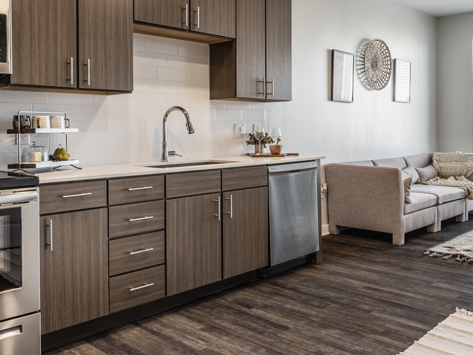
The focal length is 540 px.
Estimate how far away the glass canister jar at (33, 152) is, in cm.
289.1
